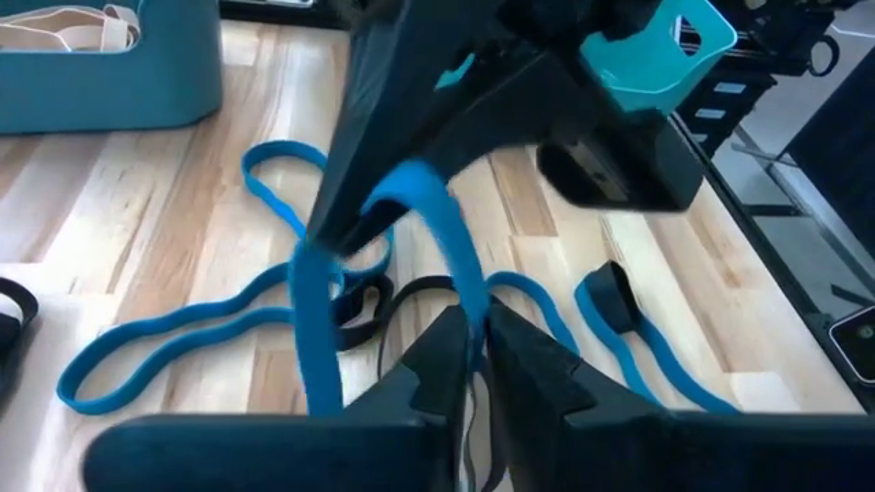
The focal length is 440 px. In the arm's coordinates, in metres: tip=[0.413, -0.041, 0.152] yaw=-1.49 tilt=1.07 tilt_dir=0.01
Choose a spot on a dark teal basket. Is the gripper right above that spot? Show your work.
Dark teal basket: at (144, 88)
Where the gripper would land: (419, 485)
Offset right in the image ~ -0.216 m
Offset up in the image ~ 0.241 m
Image right, in the arm's axes = (cos(yaw), sin(yaw)) = (cos(-1.49), sin(-1.49)) = (0.081, -0.997)
Image up, in the arm's axes = (-sin(yaw), cos(yaw)) = (0.997, 0.081)
Move = offset right * image right + offset up * image up = -0.216 * (0.081, -0.997) + 0.241 * (0.997, 0.081) = (0.223, 0.235) m
New position = tip + move = (0.413, -0.041) + (0.223, 0.235) = (0.636, 0.194) m
Distance to move = sqrt(0.223**2 + 0.235**2) = 0.324 m
Lined up (within 0.02 m)? 0.324 >= 0.02, so no
